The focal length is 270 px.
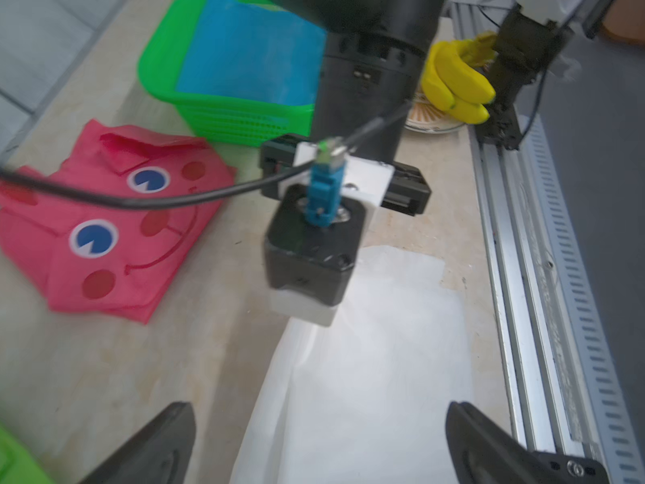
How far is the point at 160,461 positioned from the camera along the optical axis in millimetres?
69

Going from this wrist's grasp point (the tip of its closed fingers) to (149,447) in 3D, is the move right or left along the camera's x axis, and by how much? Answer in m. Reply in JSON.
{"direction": "left", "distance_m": 0.041}

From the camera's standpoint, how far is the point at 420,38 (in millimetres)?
128

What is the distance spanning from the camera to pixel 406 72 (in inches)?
5.20

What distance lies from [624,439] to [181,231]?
0.52m

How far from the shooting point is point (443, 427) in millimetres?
273

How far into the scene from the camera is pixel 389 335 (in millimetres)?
307

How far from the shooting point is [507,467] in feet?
0.21

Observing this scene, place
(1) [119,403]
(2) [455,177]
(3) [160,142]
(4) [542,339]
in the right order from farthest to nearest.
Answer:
(2) [455,177], (3) [160,142], (4) [542,339], (1) [119,403]

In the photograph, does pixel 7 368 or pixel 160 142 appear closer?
pixel 7 368

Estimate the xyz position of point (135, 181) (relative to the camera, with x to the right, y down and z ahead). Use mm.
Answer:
(-250, -74, 353)

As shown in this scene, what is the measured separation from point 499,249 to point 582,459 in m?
0.22

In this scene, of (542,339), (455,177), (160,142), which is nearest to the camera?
(542,339)

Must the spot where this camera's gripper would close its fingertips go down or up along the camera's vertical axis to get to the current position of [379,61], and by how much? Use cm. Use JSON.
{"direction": "up", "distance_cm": 13.1}

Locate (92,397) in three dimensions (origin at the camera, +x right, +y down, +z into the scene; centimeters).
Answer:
(-23.3, 14.7, 25.6)

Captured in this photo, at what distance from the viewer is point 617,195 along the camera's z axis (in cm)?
41.3

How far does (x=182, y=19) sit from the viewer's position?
397 millimetres

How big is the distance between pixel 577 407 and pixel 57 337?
0.56 meters

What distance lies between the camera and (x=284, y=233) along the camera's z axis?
92 mm

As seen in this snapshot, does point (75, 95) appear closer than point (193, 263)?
No

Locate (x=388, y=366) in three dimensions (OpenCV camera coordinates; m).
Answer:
(0.072, 0.128, 0.295)

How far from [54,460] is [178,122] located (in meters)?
0.41

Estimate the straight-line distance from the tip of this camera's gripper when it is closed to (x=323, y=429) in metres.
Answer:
0.21

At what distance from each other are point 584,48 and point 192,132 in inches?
29.59

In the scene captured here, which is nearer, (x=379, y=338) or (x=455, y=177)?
(x=379, y=338)

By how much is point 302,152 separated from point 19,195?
0.40 metres

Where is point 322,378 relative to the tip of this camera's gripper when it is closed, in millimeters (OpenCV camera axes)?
(4, 83, 190)
